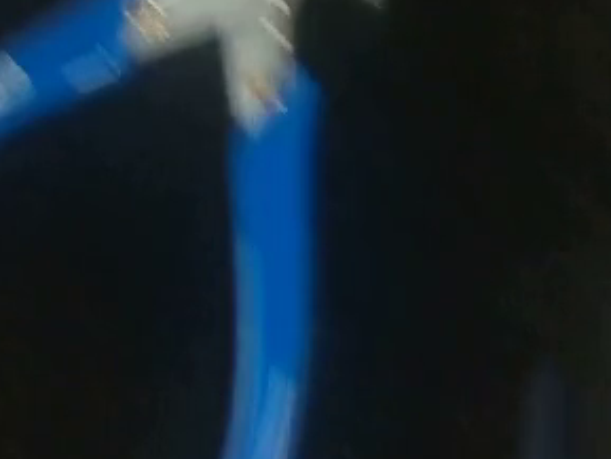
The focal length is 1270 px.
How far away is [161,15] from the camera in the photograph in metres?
0.24

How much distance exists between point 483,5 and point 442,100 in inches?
0.73

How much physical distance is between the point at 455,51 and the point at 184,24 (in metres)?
0.05

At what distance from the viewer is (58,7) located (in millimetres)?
241

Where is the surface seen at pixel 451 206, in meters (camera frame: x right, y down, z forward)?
(0.027, -0.004, 0.237)

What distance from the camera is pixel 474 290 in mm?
238

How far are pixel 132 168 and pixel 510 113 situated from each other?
72mm

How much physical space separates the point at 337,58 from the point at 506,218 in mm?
43

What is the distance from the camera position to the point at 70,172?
24.5 centimetres

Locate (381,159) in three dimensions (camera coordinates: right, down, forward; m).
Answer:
(0.014, -0.013, 0.237)

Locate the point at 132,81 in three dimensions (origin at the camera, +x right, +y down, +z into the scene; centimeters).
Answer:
(-3.3, -2.8, 24.1)

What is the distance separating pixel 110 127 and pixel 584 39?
3.51 inches

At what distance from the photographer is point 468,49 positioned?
23.3cm

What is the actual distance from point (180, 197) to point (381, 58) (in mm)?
46

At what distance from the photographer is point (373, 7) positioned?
0.23m

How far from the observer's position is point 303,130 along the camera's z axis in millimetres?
238

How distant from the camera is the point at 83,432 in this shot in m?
0.25

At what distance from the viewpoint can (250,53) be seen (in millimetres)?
236
